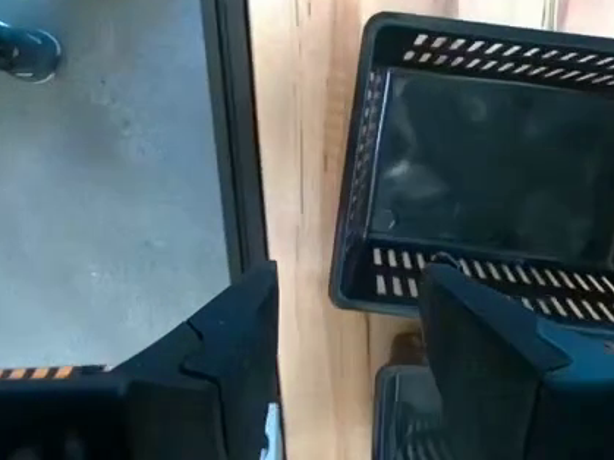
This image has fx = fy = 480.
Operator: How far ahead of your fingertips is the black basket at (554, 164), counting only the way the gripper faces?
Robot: That'd be 0.121m.
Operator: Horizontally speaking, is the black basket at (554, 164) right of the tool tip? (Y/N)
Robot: Y
